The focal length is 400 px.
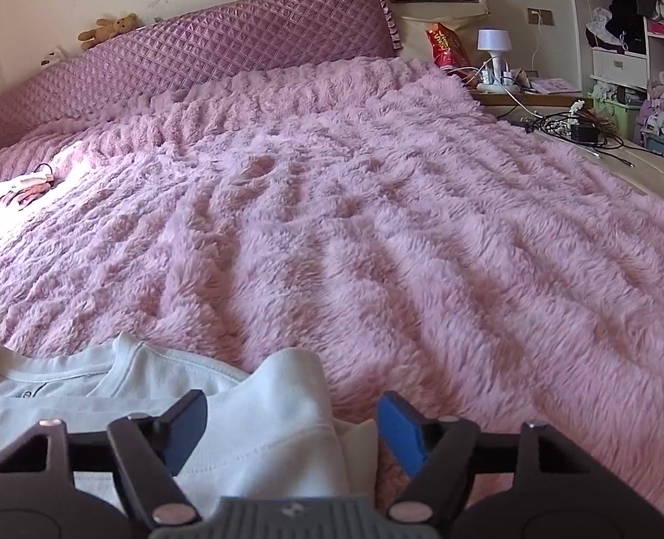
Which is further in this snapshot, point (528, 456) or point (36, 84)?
point (36, 84)

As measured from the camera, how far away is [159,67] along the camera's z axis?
1.512 meters

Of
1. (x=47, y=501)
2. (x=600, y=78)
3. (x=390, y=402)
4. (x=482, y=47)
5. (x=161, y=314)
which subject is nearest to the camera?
(x=47, y=501)

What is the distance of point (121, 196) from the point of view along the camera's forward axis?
30.16 inches

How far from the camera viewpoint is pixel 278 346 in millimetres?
251

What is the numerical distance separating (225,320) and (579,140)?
92.5cm

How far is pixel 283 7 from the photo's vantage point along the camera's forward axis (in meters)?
1.456

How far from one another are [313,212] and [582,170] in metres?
0.442

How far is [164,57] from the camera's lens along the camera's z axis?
1.503 metres

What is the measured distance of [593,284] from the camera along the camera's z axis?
0.830ft

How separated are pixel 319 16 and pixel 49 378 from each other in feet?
5.534

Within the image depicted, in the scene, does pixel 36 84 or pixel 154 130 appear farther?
pixel 36 84

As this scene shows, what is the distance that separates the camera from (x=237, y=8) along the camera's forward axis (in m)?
1.461

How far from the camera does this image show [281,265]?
343 mm

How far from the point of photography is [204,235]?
42.2cm

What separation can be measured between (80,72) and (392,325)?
200.7 centimetres

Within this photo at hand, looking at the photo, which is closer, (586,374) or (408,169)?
(586,374)

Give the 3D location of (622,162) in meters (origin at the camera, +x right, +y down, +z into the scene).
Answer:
(0.612, -0.235, 0.664)

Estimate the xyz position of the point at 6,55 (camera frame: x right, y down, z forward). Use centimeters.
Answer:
(-185.2, -133.8, 154.0)

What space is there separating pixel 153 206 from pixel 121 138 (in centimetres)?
83.4

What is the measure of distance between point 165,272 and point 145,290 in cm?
3.2

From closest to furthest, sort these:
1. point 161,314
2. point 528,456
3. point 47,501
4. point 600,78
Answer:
point 47,501, point 528,456, point 161,314, point 600,78

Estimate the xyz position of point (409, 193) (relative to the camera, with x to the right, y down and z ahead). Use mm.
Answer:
(91, -90, 463)
